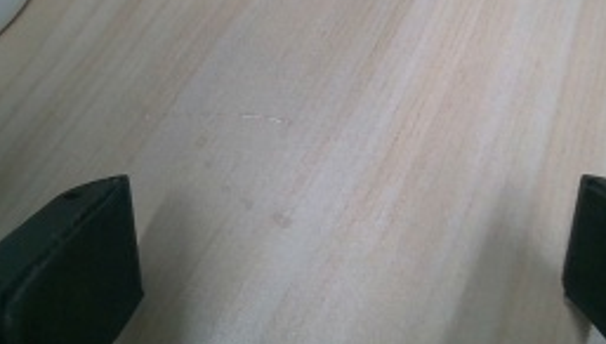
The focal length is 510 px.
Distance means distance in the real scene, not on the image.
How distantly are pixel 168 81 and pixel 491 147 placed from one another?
0.256 feet

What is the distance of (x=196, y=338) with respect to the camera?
0.317ft

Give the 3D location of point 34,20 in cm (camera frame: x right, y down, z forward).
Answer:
(-7.1, -4.0, 13.3)

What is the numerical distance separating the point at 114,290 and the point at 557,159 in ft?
0.318

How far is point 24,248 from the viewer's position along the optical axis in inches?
2.52

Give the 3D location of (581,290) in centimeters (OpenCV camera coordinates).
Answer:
(5.0, 2.1, 9.2)

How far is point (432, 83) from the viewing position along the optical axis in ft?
0.412

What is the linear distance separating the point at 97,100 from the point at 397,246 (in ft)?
0.254

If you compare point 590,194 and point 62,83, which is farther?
point 62,83

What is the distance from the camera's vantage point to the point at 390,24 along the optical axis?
134mm

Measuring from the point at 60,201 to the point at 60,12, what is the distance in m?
0.080

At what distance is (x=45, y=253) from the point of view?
0.064 meters

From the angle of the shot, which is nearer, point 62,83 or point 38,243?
point 38,243

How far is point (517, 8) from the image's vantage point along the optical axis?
13.8cm

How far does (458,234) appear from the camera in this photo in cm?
10.7

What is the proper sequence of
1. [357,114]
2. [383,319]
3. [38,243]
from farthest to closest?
[357,114], [383,319], [38,243]

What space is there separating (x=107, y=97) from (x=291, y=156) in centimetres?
4.7

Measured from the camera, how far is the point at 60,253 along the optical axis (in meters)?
0.065

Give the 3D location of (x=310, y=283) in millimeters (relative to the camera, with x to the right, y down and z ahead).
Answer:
(1, 22, 102)

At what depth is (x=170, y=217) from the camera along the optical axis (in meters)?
0.108

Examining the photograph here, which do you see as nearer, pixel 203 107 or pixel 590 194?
pixel 590 194

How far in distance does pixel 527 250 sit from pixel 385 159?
35mm

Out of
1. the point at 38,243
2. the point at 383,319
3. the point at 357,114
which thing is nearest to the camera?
the point at 38,243
